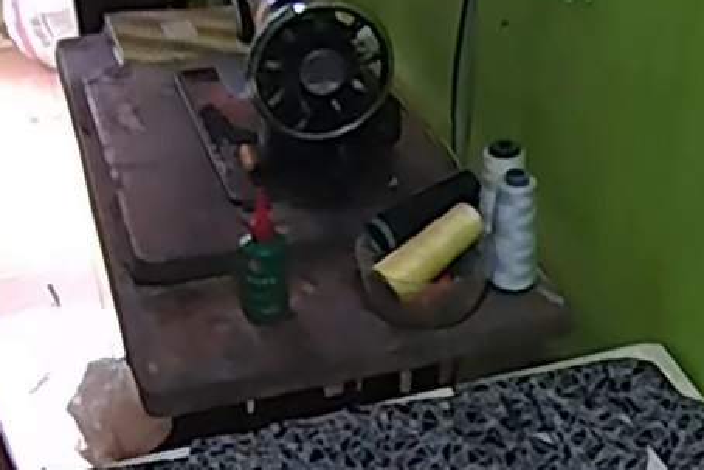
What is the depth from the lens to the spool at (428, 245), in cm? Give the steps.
Opposite edges: (386, 284), (480, 215)
Actual size parallel to the image plane: about 10.4 cm
Apparent size = sqrt((480 - 386)^2 + (284 - 215)^2) = 117 px
Focal length: about 1150 px
Distance from the camera = focal length * actual size / apparent size = 1150 * 10.4 / 117 = 102.2 cm
